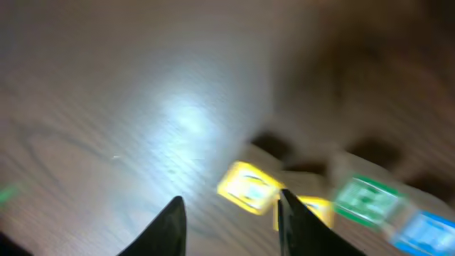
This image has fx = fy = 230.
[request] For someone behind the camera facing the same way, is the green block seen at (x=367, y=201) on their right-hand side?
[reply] Yes
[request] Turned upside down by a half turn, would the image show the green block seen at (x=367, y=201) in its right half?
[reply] No
